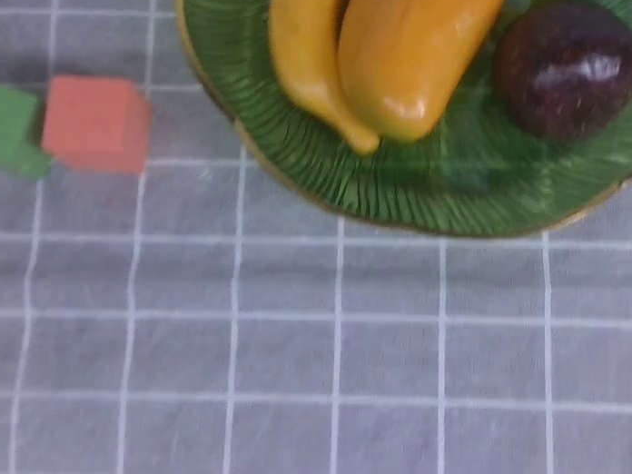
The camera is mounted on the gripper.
Please tell me the depth of the surface at (75, 128) as seen from the camera.
[a] 204 millimeters
[b] 688 millimeters
[c] 374 millimeters
[d] 1264 millimeters
Answer: c
depth of the surface at (234, 442)
[a] 201 millimeters
[b] 376 millimeters
Answer: b
Calculate the distance from the surface at (234, 442) to the surface at (130, 125).
[a] 151 millimeters
[b] 635 millimeters
[c] 310 millimeters
[d] 74 millimeters
Answer: a
Please tell me the depth of the surface at (500, 473) as seen from the camera.
[a] 561 millimeters
[b] 876 millimeters
[c] 359 millimeters
Answer: c
What is the distance between the camera and the surface at (130, 125)?
[a] 742 millimeters
[b] 382 millimeters
Answer: b
Report the point-to-point distance between the surface at (254, 7) and the surface at (75, 128).
[a] 49 millimeters
[b] 218 millimeters
[c] 103 millimeters
Answer: c
Is the surface at (226, 120) more distant from the camera than 200 millimeters?
[a] Yes
[b] No
Answer: a
The surface at (237, 402) from the surface at (500, 473), distance?
[a] 69 millimeters
[b] 122 millimeters
Answer: b
